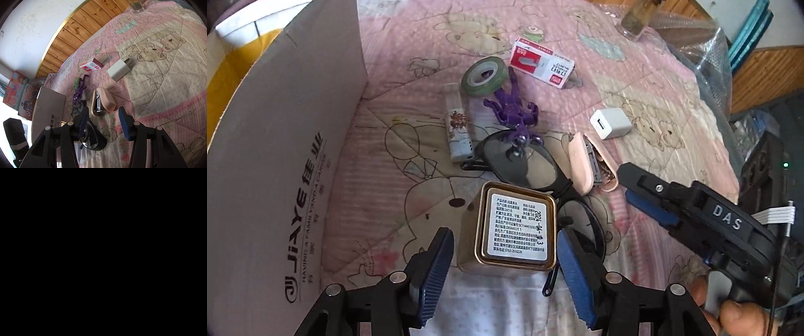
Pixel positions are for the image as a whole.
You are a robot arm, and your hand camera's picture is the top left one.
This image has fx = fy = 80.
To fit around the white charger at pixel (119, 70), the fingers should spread 3.4 cm.
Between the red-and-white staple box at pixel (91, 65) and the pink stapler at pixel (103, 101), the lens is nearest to the pink stapler.
